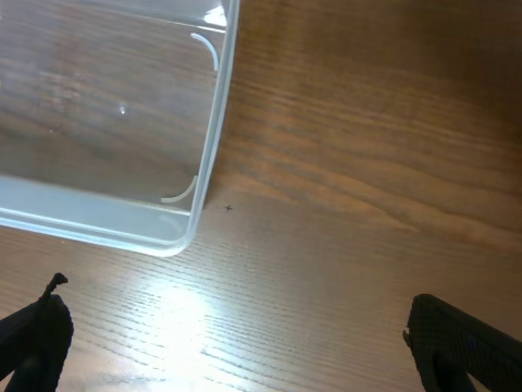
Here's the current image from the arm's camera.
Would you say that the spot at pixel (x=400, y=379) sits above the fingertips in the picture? No.
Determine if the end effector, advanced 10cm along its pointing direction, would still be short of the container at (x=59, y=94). yes
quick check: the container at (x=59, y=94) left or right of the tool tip The container at (x=59, y=94)? left.
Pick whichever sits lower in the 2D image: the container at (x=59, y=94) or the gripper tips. The gripper tips are lower in the 2D image.
